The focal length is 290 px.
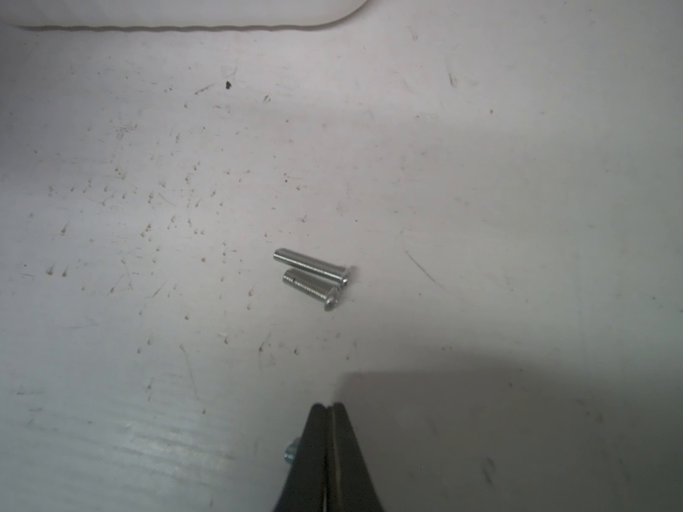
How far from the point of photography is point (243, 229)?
122mm

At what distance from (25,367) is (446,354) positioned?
0.16 m

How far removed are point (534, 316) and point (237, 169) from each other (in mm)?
136

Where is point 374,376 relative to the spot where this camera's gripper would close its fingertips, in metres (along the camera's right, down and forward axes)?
(0.017, -0.008, 0.014)

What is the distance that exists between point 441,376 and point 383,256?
1.87 inches

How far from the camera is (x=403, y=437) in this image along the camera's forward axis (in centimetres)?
10.5

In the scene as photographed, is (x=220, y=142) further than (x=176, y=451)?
Yes

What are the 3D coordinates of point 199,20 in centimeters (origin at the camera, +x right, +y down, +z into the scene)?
(-7.5, -11.5, 14.5)

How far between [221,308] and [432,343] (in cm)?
8.4

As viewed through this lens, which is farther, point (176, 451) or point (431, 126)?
point (431, 126)

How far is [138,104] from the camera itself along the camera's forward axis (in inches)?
5.29

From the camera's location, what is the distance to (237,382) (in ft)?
0.35

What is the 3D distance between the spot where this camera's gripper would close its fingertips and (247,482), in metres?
0.04

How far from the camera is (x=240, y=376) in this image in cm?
10.8

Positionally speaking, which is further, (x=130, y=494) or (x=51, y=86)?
(x=51, y=86)

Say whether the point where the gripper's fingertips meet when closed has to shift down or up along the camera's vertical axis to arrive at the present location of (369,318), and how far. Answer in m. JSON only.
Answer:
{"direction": "up", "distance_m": 0.027}

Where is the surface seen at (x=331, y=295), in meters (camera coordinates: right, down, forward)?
(-0.004, 0.014, 0.109)

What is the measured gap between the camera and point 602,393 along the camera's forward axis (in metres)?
0.11

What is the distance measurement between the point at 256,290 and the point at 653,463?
15.3 centimetres

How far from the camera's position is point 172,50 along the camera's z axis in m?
0.14

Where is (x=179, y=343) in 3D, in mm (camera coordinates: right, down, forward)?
(-64, 32, 110)

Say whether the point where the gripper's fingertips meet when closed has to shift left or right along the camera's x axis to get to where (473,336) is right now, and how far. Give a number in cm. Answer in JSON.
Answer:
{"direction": "right", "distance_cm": 5.6}

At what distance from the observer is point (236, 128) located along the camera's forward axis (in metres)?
0.13

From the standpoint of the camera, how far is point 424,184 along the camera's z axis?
0.13m

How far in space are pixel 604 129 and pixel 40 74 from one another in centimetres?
27.7
